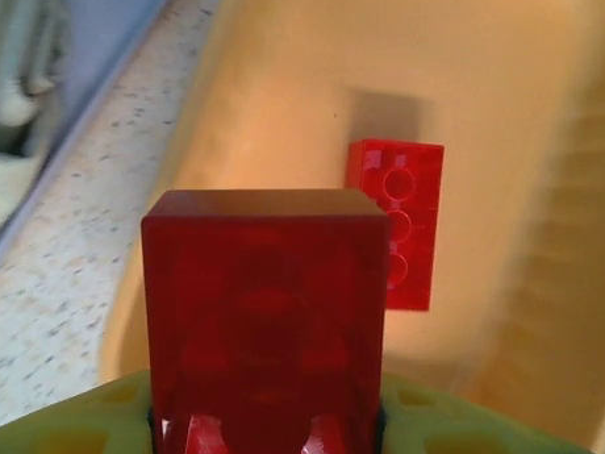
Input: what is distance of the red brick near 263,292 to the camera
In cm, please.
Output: 6.5 cm
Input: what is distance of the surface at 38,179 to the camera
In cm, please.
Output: 18.9 cm
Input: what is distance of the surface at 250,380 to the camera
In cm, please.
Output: 6.8 cm
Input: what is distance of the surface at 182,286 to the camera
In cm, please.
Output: 6.4 cm
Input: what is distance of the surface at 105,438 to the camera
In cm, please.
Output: 6.6 cm
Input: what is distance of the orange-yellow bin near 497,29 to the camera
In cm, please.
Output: 22.1 cm
